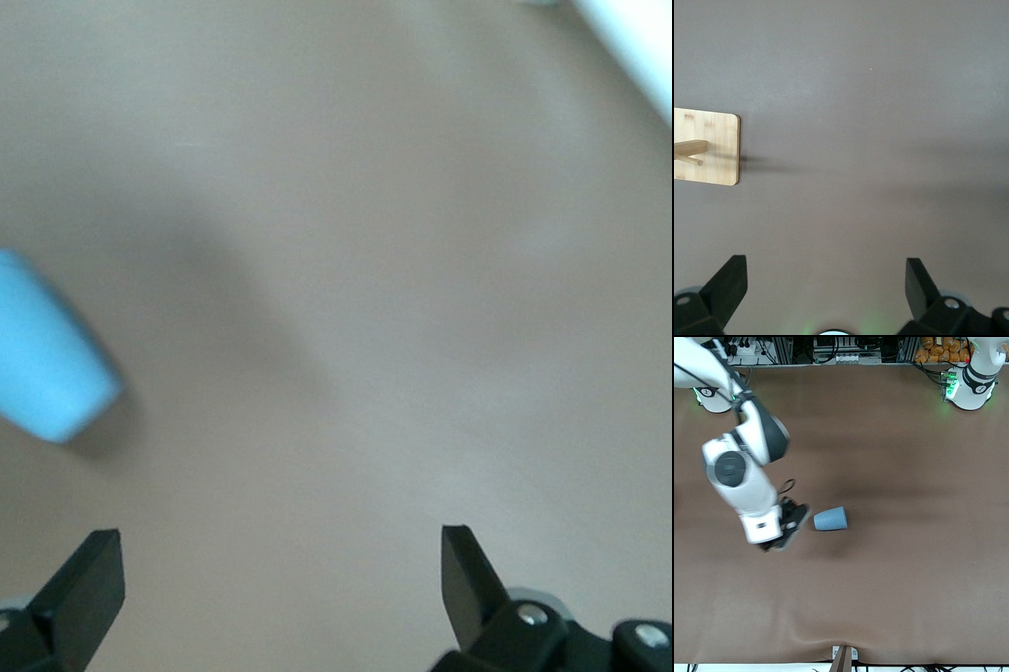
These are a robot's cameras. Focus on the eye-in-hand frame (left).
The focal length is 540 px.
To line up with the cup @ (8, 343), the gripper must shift left.
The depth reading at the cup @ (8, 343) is 30 cm.
